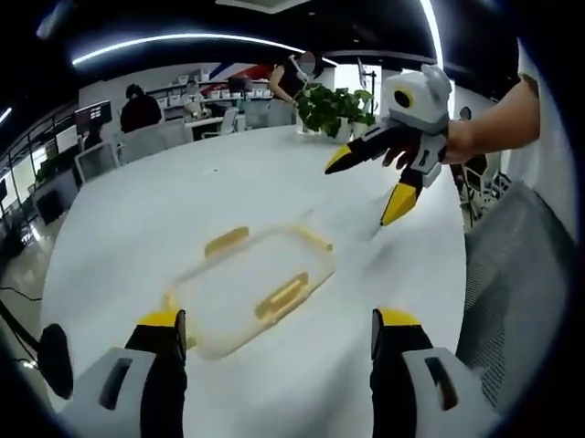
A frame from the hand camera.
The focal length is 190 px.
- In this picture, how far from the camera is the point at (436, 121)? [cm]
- Roughly 14.7 cm
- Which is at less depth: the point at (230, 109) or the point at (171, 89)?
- The point at (230, 109)
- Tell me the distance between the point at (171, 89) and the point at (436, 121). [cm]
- Roughly 519.9 cm
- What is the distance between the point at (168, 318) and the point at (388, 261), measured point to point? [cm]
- Roughly 23.9 cm
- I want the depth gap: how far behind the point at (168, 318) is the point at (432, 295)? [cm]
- Roughly 8.8 cm
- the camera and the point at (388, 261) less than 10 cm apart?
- No
